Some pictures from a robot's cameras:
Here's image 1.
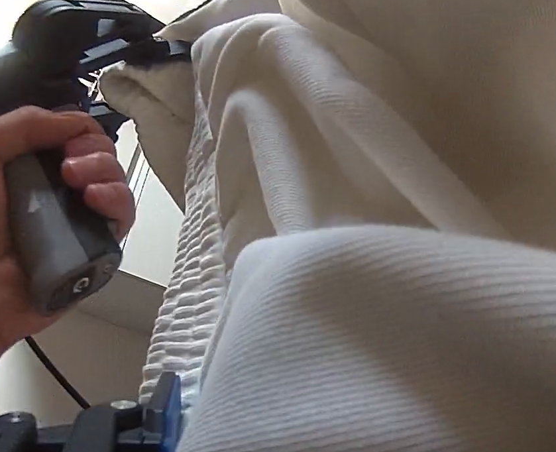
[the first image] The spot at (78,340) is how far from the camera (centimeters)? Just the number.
128.0

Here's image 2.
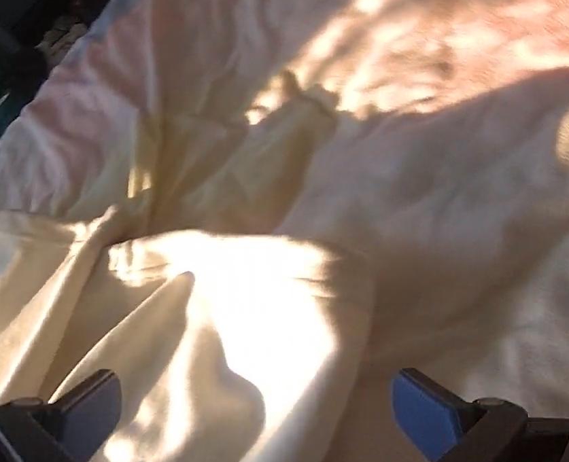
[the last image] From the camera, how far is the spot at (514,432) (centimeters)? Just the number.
8.5

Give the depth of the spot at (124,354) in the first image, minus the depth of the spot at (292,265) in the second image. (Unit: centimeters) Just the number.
114.0

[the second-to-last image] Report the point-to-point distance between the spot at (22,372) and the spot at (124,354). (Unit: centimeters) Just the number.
30.7

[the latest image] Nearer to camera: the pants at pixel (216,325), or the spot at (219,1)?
pants at pixel (216,325)

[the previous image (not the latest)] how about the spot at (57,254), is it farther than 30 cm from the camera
no

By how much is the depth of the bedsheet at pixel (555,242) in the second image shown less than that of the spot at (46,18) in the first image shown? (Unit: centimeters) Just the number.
5.6

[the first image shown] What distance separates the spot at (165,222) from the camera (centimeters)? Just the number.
110.2

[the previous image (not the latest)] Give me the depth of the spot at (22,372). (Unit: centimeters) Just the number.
114.3

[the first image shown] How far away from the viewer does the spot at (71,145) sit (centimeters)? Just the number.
23.2

